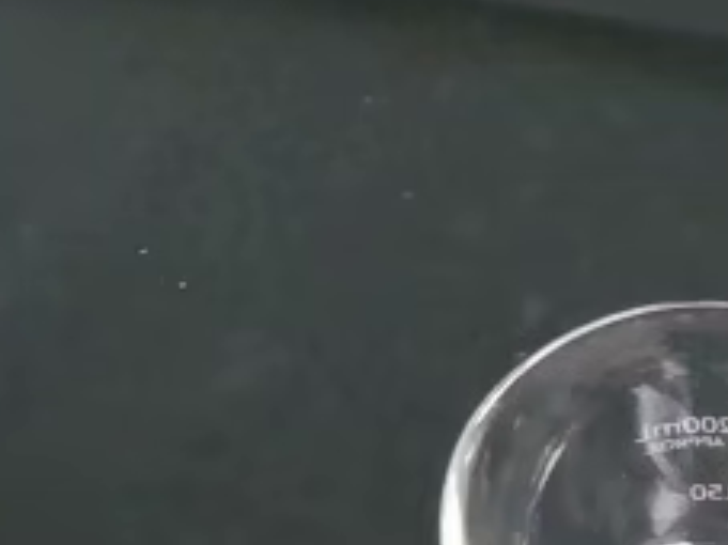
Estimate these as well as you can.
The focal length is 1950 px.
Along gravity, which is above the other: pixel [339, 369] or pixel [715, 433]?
pixel [715, 433]
